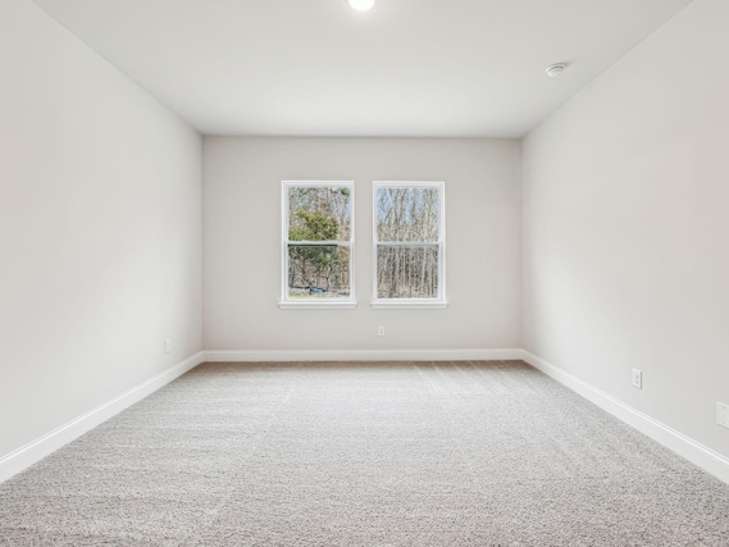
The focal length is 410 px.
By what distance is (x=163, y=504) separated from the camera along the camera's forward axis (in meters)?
1.85

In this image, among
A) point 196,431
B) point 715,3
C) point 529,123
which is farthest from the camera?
point 529,123

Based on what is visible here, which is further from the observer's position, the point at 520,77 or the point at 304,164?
the point at 304,164

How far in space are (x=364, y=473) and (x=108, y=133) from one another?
283cm

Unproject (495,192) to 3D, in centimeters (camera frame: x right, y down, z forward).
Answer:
(150, -92, 462)

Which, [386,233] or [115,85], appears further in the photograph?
[386,233]

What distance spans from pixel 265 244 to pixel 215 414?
2.08 meters

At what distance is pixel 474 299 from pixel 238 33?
11.2 feet

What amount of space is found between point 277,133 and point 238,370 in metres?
2.53

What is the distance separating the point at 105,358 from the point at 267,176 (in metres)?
2.47

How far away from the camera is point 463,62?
285 centimetres

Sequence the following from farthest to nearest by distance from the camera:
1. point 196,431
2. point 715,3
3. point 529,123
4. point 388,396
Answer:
point 529,123, point 388,396, point 196,431, point 715,3

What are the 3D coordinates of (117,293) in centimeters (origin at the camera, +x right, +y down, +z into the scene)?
(-181, 15, 304)

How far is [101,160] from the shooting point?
9.36 feet

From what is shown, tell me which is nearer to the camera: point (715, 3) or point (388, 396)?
point (715, 3)

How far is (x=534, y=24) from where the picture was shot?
95.5 inches

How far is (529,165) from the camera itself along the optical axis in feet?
14.3

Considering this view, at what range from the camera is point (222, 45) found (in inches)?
106

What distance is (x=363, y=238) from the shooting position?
463 centimetres

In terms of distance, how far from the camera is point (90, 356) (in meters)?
2.74

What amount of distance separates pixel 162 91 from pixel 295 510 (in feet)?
10.9

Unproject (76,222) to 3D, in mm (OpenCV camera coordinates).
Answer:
(-1808, -322, 2606)

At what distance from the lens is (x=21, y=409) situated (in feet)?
7.16
